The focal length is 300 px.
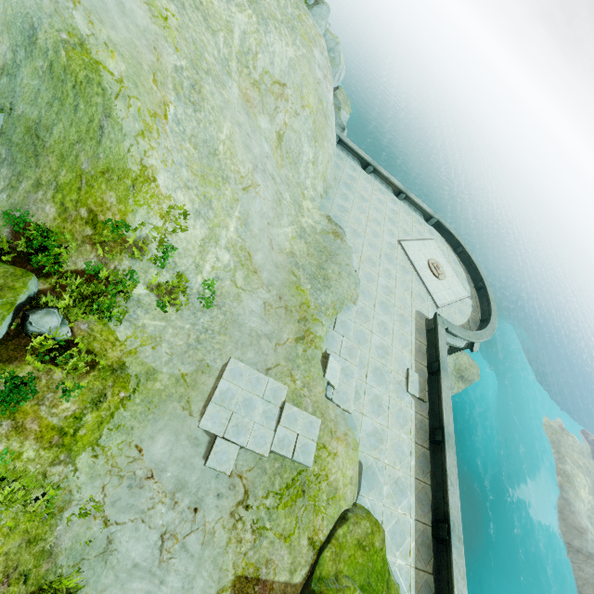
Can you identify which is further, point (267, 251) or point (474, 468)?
point (474, 468)

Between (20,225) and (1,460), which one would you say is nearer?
(1,460)

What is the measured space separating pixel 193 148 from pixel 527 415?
2129 inches

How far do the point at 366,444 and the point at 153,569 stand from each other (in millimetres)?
8256

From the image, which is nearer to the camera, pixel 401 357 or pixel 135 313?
pixel 135 313

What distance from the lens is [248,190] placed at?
12.6 m

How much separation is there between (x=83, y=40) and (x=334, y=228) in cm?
1339

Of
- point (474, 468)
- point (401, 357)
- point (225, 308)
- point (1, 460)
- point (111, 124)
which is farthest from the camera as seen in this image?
point (474, 468)

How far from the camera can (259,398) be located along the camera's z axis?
1004 cm

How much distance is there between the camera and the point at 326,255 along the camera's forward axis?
52.3ft

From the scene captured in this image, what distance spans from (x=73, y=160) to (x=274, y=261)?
7.71 meters

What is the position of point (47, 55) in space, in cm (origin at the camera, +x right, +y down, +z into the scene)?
(-548, -532, 653)

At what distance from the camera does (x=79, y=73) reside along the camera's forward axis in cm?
680

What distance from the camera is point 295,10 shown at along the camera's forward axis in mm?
17281

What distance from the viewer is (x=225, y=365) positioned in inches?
396

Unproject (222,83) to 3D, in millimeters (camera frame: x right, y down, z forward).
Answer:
(-2919, -8320, 11602)

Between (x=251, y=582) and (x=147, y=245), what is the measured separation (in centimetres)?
991

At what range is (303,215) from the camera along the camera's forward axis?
16516 mm

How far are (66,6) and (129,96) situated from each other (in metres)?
1.86

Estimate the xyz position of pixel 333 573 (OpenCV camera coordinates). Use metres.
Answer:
(1.08, 8.13, 8.74)

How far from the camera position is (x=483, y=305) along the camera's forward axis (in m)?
24.5

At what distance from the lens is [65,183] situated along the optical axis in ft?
25.7

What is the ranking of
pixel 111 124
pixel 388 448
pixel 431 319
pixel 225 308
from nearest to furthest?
pixel 111 124
pixel 225 308
pixel 388 448
pixel 431 319
